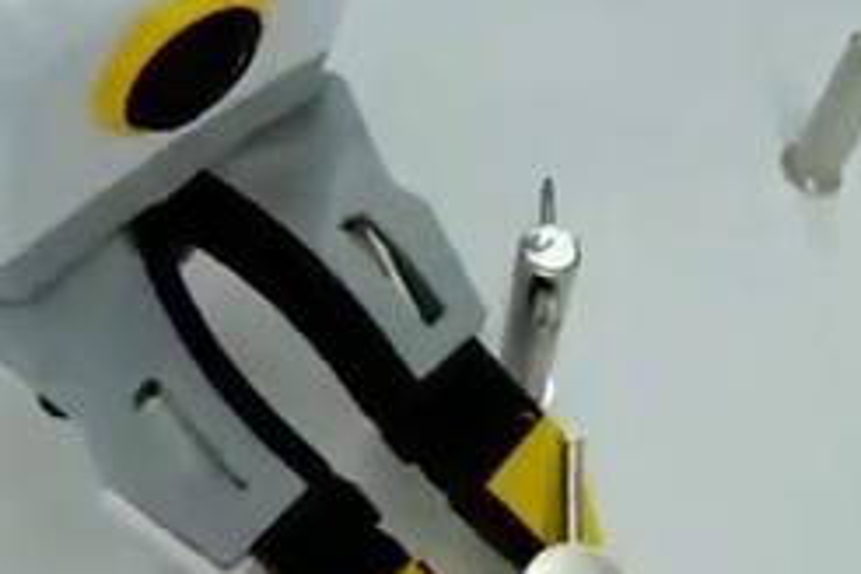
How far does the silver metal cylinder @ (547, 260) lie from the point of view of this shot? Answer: about 14.9 cm
